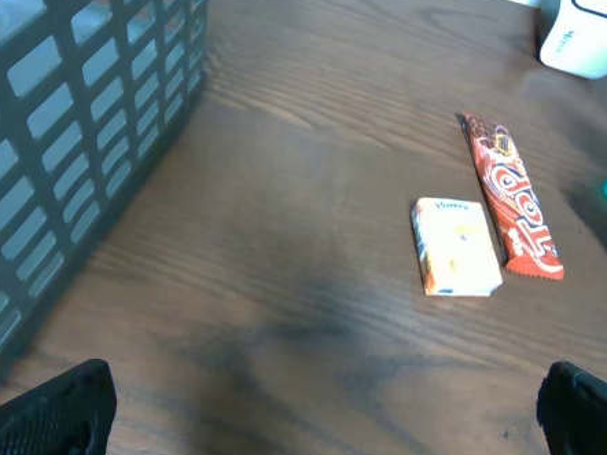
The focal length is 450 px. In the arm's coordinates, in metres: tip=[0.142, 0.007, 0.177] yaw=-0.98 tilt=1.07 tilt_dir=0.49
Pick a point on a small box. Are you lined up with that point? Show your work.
Small box: at (453, 242)
Where the gripper would land if it went straight down: below the image
Offset right in the image ≈ 0.130 m
Offset up in the image ≈ 0.156 m
Image right, in the arm's axes = (cos(yaw), sin(yaw)) = (cos(-0.98), sin(-0.98)) = (0.557, -0.830)
Image up, in the arm's axes = (-sin(yaw), cos(yaw)) = (0.830, 0.557)
Move = offset right * image right + offset up * image up = 0.130 * (0.557, -0.830) + 0.156 * (0.830, 0.557) = (0.202, -0.021) m
New position = tip + move = (0.142, 0.007) + (0.202, -0.021) = (0.344, -0.014) m
Length of the move = sqrt(0.202^2 + (-0.021)^2) = 0.203 m
Lined up (within 0.02 m)? 0.203 >= 0.02, so no
